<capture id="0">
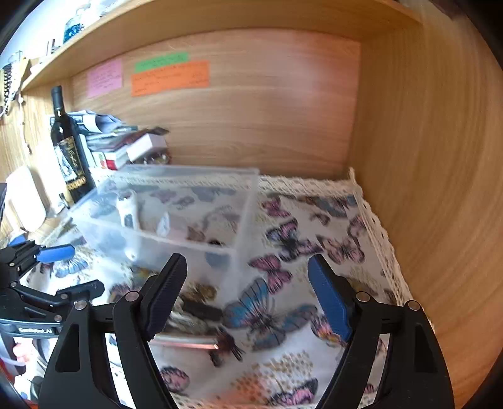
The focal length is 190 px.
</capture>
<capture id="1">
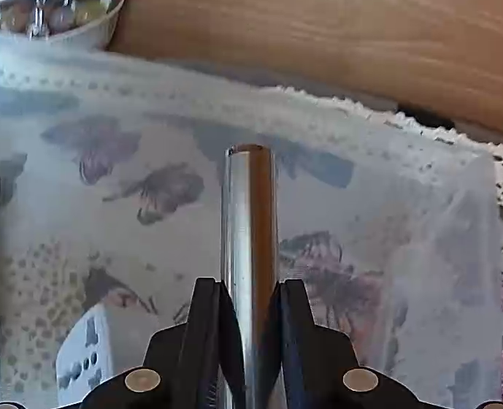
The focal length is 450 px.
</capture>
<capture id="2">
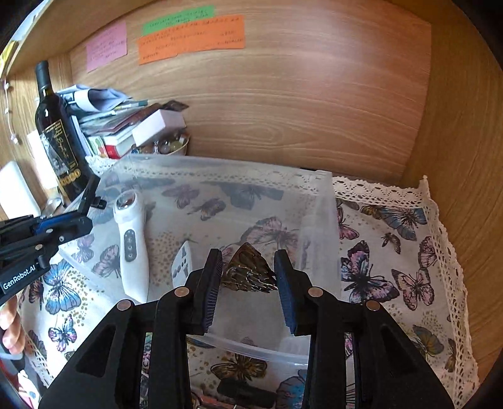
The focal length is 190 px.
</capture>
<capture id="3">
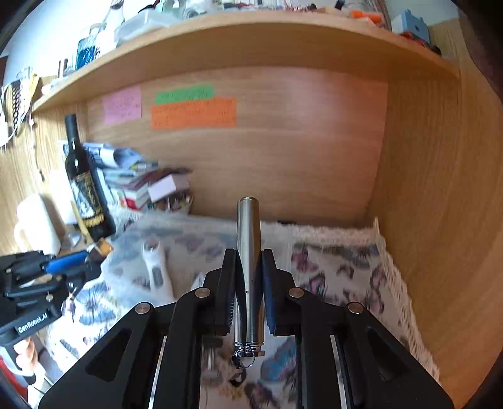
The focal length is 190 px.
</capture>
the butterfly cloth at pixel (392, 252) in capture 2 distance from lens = 179 mm
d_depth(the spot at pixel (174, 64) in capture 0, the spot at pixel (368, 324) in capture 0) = 262 mm
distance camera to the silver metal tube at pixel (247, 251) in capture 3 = 109 mm
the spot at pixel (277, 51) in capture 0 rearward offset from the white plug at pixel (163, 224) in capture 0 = 56 mm
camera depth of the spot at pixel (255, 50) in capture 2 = 221 mm
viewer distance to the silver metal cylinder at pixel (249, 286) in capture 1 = 110 mm
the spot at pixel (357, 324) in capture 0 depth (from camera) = 55 mm
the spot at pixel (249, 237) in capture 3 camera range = 115 mm
